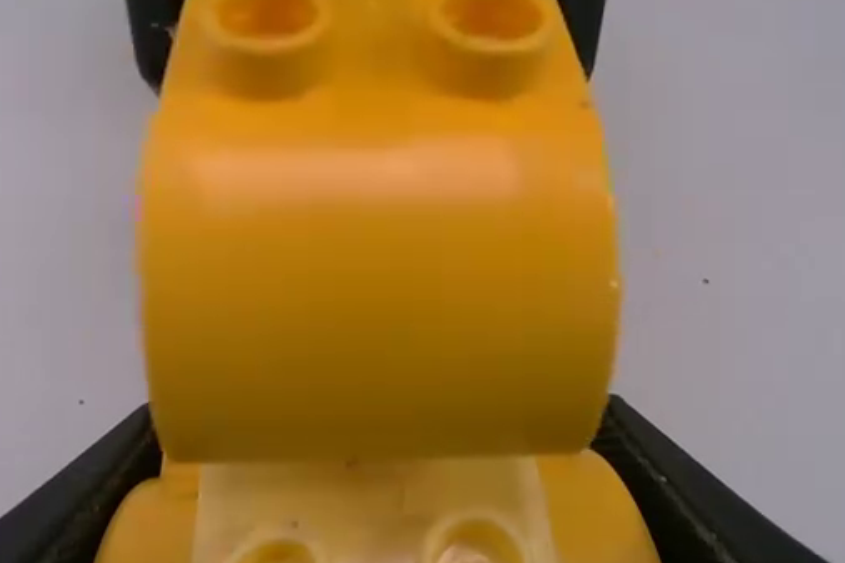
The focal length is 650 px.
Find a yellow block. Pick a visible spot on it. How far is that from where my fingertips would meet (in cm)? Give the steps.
Where the fingertips would meet: pixel (379, 437), depth ≈ 9.5 cm
Yellow block: pixel (379, 265), depth ≈ 4.6 cm
Forward = object depth − fingertip depth = 4.6 − 9.5 = -4.9 cm
Right of the fingertips ≈ 0.0 cm
Down from the fingertips ≈ -3.0 cm
Straight-line distance = √(forward² + right² + down²) = √((-4.9)² + 0.0² + (-3.0)²) = 5.7 cm
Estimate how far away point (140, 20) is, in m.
0.061
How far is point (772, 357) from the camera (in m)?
0.112
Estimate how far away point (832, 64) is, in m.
0.163
